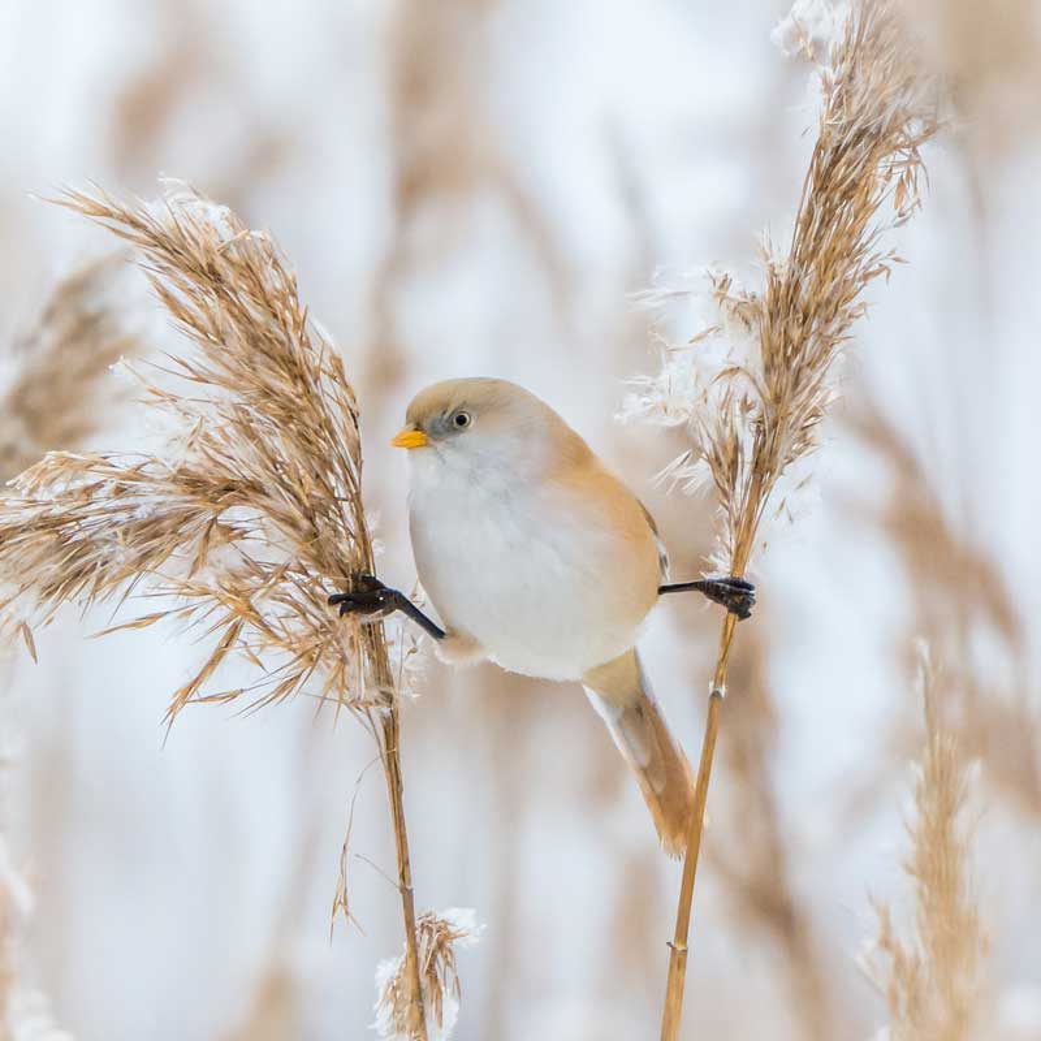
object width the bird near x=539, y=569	5.6 cm
